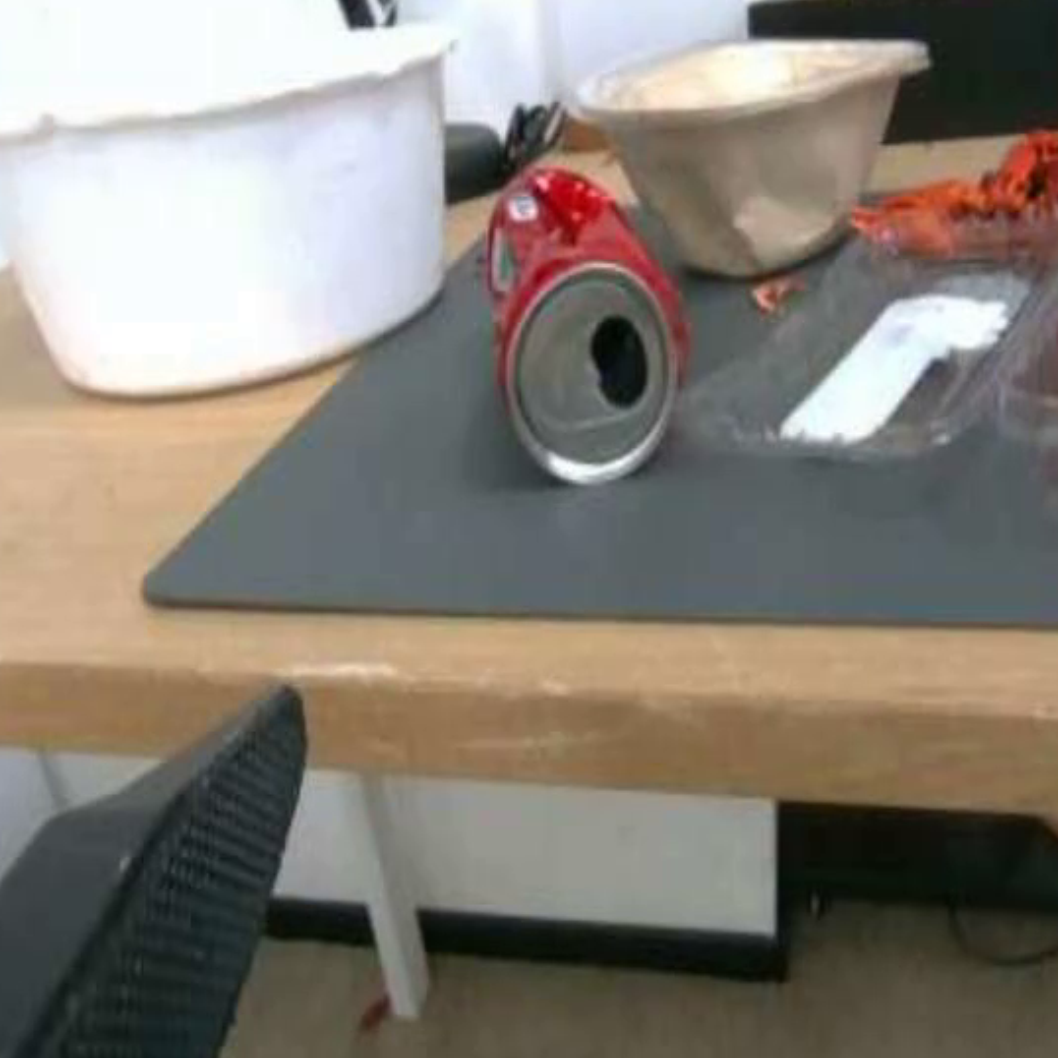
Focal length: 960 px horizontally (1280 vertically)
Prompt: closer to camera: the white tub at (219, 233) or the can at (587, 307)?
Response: can

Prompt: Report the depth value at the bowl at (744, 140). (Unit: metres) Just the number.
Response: 0.408

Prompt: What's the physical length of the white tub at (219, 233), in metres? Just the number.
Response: 0.186

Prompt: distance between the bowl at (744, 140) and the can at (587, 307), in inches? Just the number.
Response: 6.2

